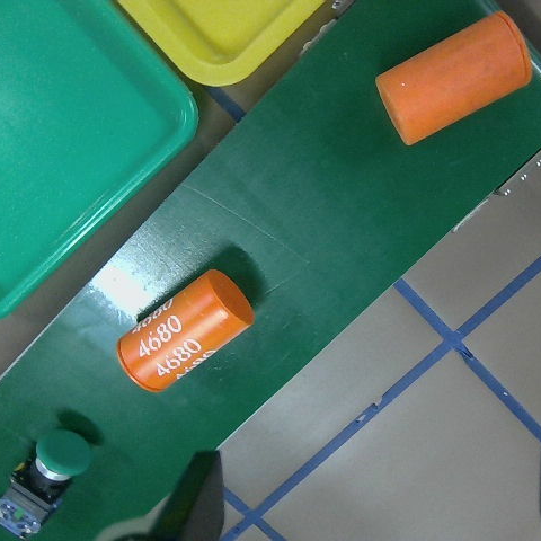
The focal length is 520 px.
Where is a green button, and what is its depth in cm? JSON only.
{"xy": [62, 450], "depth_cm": 38.1}
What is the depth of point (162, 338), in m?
0.348
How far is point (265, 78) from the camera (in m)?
0.402
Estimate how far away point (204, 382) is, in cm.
38.2
